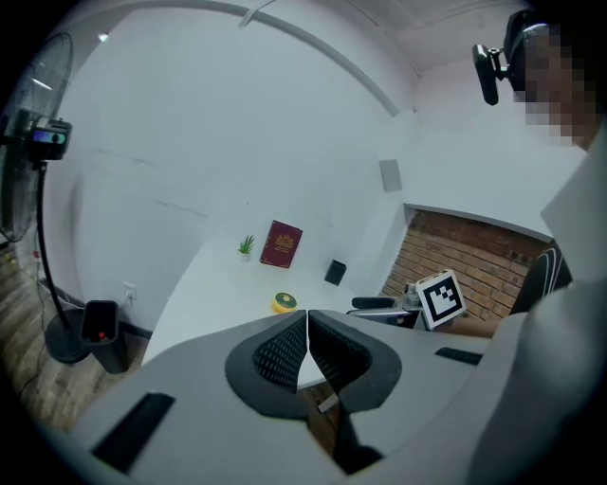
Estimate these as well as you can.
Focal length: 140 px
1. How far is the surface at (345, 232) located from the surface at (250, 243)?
They're about 58 centimeters apart.
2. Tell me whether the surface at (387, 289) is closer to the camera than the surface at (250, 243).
nope
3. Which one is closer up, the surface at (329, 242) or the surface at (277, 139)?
I'd say the surface at (277, 139).
